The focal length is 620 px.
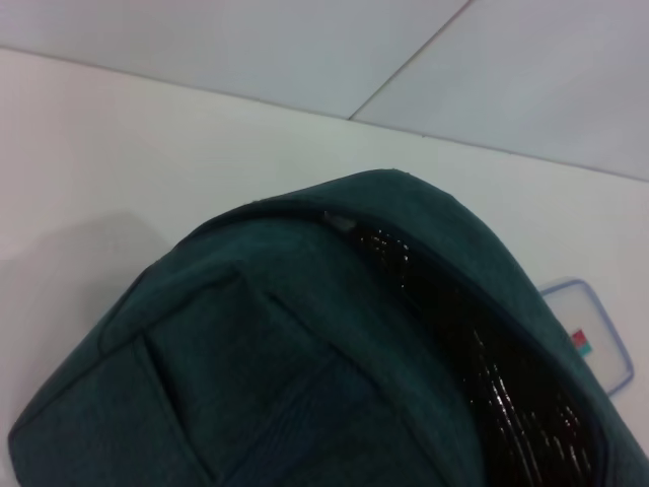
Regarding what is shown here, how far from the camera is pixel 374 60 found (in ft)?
1.44

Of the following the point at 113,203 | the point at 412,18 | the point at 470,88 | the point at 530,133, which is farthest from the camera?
the point at 530,133

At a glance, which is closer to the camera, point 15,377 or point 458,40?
point 15,377

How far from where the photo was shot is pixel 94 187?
339mm

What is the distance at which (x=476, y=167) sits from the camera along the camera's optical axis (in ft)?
1.93

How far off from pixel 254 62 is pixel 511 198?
0.31m

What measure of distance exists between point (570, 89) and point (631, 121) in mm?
137

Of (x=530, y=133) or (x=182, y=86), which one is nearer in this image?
(x=182, y=86)

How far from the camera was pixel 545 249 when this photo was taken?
59.6 centimetres

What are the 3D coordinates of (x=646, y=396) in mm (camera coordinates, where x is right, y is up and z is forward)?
(309, -141, 587)

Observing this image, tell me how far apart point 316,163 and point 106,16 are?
173 millimetres

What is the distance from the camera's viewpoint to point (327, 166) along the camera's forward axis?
0.46 metres

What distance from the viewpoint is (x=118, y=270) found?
32.4 centimetres

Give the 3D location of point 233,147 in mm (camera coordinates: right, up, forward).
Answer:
(-56, 66, 413)

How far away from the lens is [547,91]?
1.761 feet

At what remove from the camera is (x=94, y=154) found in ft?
1.14

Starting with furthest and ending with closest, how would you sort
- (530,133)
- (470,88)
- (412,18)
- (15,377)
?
(530,133)
(470,88)
(412,18)
(15,377)

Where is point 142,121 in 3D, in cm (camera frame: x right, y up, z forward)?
(-10.7, 7.6, 37.8)

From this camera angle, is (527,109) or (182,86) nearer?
(182,86)

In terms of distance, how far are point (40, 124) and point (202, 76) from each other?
4.46 inches

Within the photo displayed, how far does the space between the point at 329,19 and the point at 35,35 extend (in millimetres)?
170

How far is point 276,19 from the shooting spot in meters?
0.38

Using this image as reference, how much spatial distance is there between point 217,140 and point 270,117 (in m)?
0.06
